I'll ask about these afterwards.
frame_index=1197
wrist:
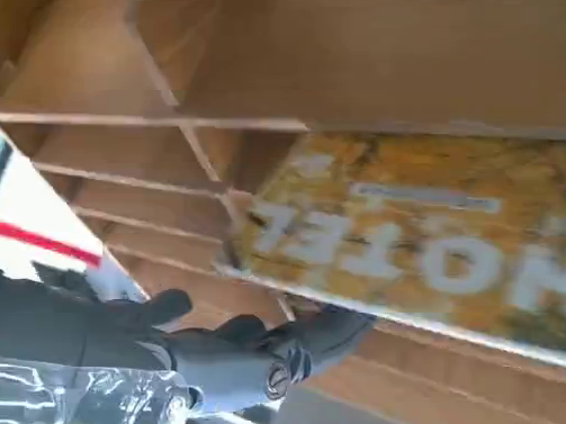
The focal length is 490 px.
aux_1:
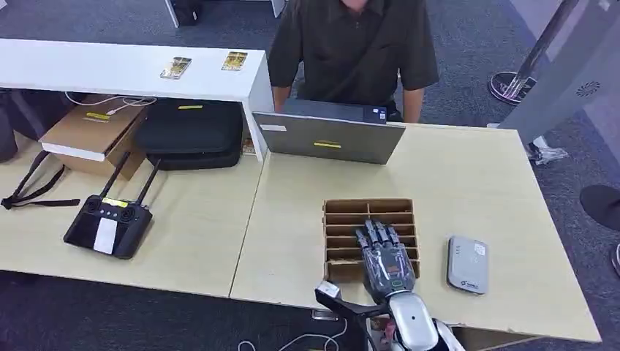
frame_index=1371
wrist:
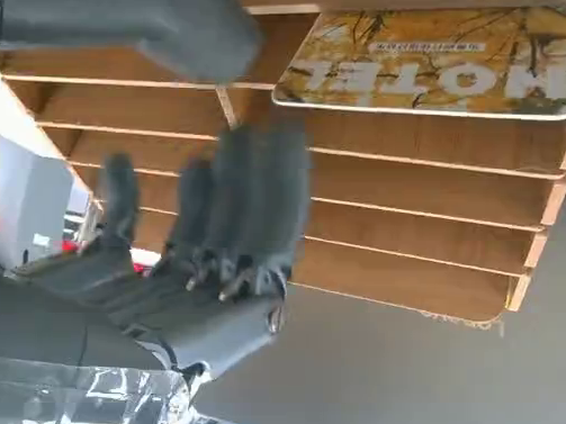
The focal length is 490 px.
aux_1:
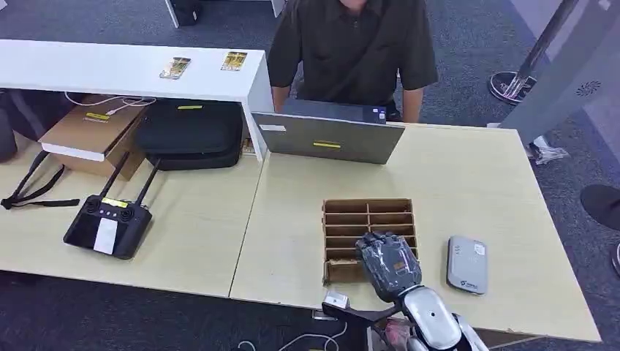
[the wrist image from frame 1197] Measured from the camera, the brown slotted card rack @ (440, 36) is 0.076 m away.
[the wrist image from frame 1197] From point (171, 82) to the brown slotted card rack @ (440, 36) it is 0.052 m.
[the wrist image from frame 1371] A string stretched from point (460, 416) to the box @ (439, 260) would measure 0.205 m.
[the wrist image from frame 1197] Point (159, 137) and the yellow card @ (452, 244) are 0.097 m apart.
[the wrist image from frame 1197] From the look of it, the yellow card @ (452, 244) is 0.058 m from the camera.
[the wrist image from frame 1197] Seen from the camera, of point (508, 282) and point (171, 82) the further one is point (171, 82).
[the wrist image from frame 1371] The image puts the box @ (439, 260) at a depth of 0.181 m.
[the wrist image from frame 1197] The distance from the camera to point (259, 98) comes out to 0.089 m.
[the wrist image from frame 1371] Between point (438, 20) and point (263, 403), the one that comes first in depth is point (438, 20).
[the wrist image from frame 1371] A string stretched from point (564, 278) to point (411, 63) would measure 0.340 m.
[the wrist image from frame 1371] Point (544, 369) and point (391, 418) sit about 0.109 m from each other.
